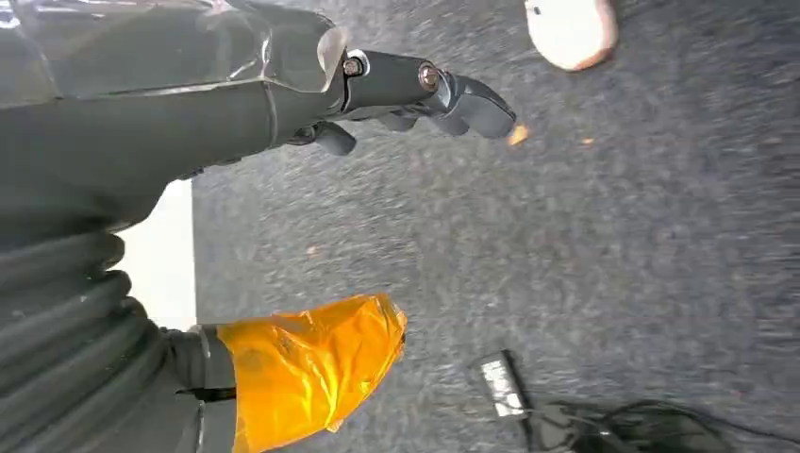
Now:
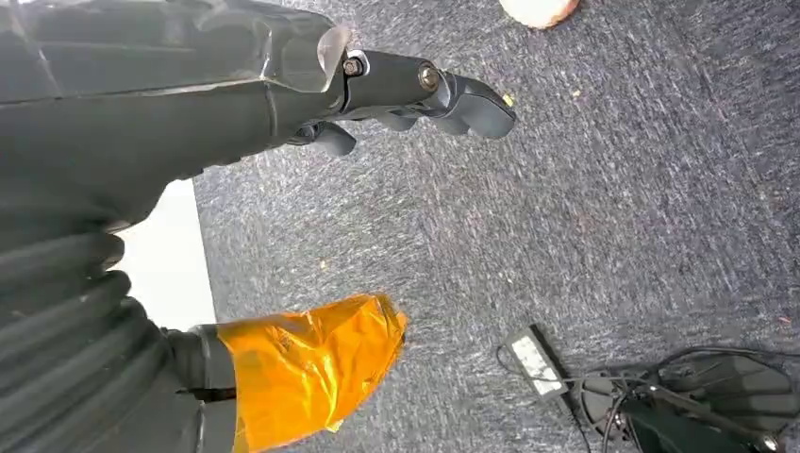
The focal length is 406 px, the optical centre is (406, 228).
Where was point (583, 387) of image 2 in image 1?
[541, 417]
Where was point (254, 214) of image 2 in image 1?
[248, 186]
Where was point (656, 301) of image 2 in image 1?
[622, 351]
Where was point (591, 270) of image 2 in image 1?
[570, 311]
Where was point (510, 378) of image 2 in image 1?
[475, 395]
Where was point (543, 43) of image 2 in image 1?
[566, 84]
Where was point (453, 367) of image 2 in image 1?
[422, 374]
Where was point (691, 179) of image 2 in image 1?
[678, 247]
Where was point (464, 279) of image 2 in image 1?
[447, 294]
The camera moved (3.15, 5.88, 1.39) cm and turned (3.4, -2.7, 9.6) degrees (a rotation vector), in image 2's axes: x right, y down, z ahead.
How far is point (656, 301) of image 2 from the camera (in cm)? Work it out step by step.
Same point in image 1: (622, 351)
Lens distortion: small
Corrected for the turn = (622, 351) rotated by (-3.4, 2.7, -9.6) degrees = (672, 340)
Shift in y = 340 - 301 = 39 px
Pixels from centre = 340 - 228 = 112 px
Depth = (focal length * move down - pixels from centre * move ahead) / shift = (406 * 5.88 - 112 * 1.39) / 39 = (2387.28 - 155.68) / 39 = 2231.6 / 39 = 57.2 cm
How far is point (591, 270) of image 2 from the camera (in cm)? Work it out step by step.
Same point in image 1: (570, 311)
Lens distortion: small
Corrected for the turn = (570, 311) rotated by (-3.4, 2.7, -9.6) degrees = (609, 307)
Shift in y = 307 - 270 = 37 px
Pixels from centre = 307 - 228 = 79 px
Depth = (focal length * move down - pixels from centre * move ahead) / shift = (406 * 5.88 - 79 * 1.39) / 37 = (2387.28 - 109.81) / 37 = 2277.47 / 37 = 61.6 cm
